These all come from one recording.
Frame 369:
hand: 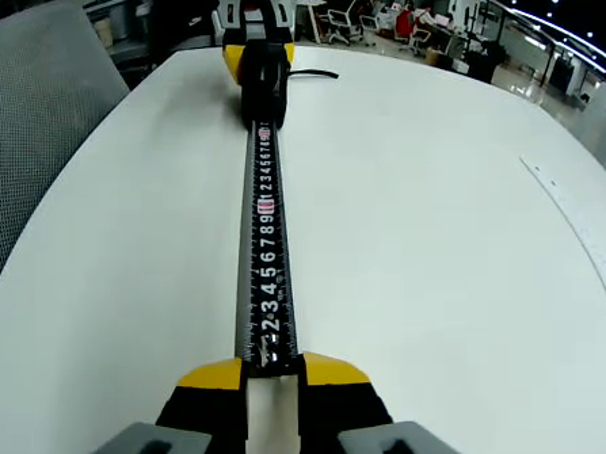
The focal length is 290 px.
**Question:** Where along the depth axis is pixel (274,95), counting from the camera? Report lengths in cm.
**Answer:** About 25 cm from the camera.

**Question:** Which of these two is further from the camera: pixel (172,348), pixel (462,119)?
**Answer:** Pixel (462,119) is the more distant one.

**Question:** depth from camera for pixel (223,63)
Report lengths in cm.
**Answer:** Roughly 45 cm from the viewpoint.

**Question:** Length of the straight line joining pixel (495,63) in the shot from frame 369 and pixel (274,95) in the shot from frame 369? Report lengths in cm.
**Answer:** My estimate is 551 cm.

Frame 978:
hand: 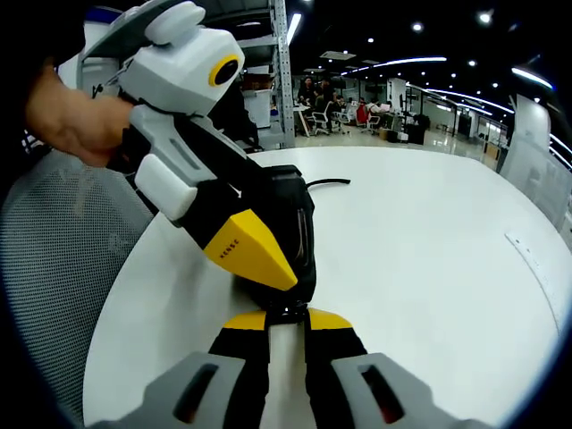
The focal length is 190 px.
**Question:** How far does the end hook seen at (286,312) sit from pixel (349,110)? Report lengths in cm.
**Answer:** ~563 cm

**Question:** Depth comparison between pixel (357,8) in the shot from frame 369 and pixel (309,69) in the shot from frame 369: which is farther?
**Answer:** It's pixel (357,8) in the shot from frame 369.

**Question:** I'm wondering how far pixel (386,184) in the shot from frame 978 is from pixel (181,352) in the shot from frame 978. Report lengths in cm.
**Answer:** 36 cm or so.

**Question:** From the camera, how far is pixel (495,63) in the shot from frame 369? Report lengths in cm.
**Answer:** I'd say 357 cm.

